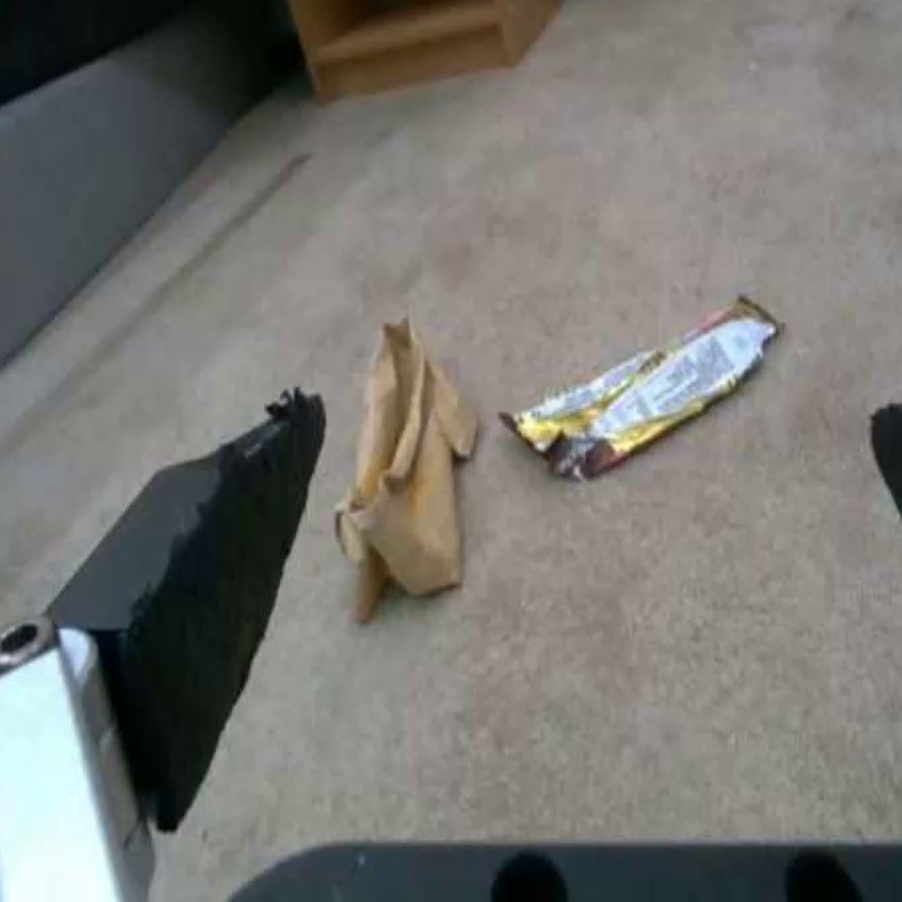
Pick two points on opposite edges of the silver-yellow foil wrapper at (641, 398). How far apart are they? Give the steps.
True size ≈ 19.4 cm
Opposite edges: (536, 450), (781, 330)
Size in the image = √((781 − 536)² + (450 − 330)²) = 273 px
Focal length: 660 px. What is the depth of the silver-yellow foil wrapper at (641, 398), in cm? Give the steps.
Depth = focal length × true size ÷ size in the image = 660 × 19.4 ÷ 273 = 46.9 cm
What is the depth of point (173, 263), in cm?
88.5
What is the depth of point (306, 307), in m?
0.701
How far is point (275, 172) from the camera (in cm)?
104.3
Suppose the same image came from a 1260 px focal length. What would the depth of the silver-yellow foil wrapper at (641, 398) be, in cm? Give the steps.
Depth = focal length × true size ÷ size in the image = 1260 × 19.4 ÷ 273 = 89.5 cm
